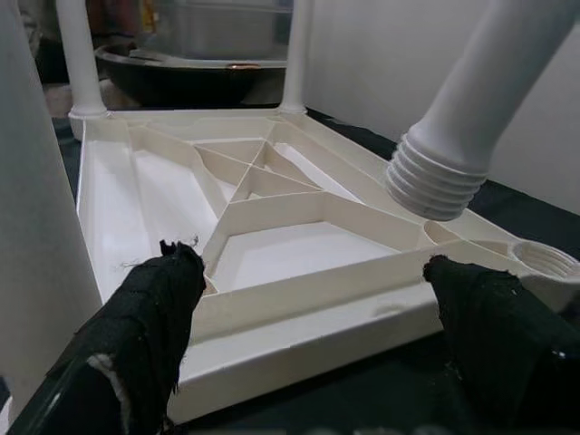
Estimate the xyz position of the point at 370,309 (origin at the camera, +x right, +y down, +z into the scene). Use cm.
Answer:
(4.4, 5.2, 20.5)

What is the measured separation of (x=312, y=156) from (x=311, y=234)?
0.179m

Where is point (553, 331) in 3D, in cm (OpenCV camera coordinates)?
(4.5, 2.0, 6.3)

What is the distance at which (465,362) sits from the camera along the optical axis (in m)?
0.083

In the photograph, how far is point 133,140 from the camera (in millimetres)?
433

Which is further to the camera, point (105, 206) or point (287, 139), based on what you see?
point (287, 139)

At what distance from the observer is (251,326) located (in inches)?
7.40

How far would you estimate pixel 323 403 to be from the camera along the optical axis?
6.88 inches

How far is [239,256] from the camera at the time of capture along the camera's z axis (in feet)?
0.874

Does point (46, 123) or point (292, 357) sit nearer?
point (46, 123)

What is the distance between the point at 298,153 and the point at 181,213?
0.222 m

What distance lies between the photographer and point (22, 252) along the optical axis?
9.6 centimetres

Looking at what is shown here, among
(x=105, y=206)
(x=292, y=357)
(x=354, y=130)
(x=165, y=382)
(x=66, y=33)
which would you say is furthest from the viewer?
(x=354, y=130)

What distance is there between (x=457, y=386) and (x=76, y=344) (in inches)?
3.17

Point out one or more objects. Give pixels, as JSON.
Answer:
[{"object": "dark round bowl", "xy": [181, 76]}]

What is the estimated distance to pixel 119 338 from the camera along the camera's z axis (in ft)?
0.200

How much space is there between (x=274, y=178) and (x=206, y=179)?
67 mm

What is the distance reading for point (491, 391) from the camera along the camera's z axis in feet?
0.243
